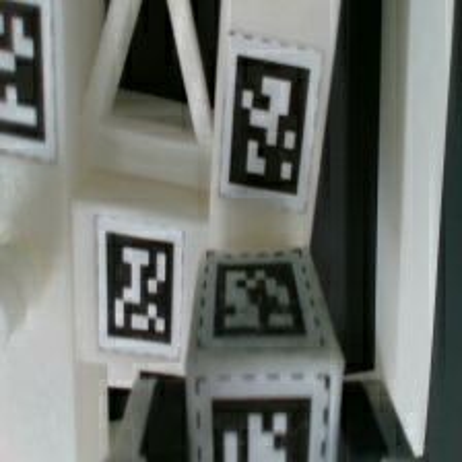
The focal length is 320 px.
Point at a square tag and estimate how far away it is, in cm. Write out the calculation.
Position in the image: (141, 271)
Endpoints: (100, 287), (180, 287)
Apparent span = 180 - 100 = 80 px
Physical span ~ 2.6 cm
Depth = focal length * physical span / apparent span = 320 * 2.6 / 80 = 10.4 cm
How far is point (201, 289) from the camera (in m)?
0.075
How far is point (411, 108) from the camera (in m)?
0.159
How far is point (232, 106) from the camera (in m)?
0.092
